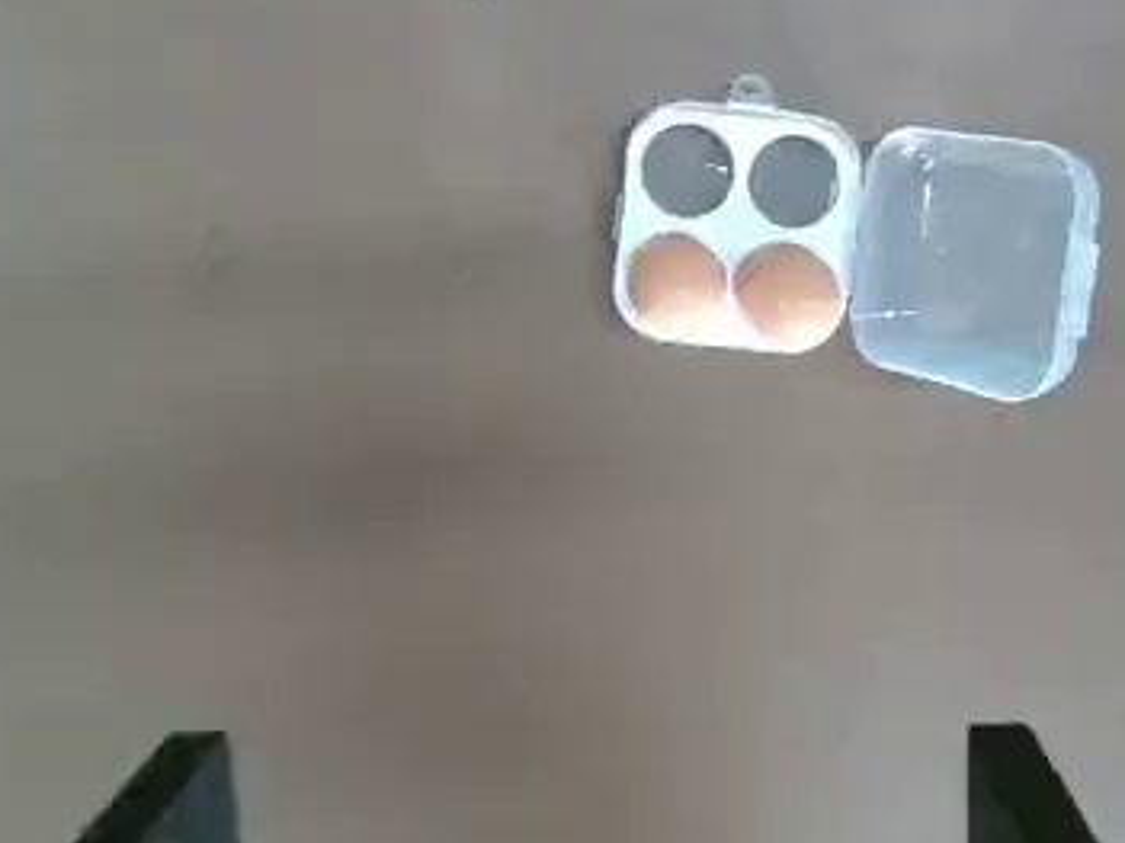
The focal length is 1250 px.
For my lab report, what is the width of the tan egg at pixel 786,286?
Approximately 0.041 m.

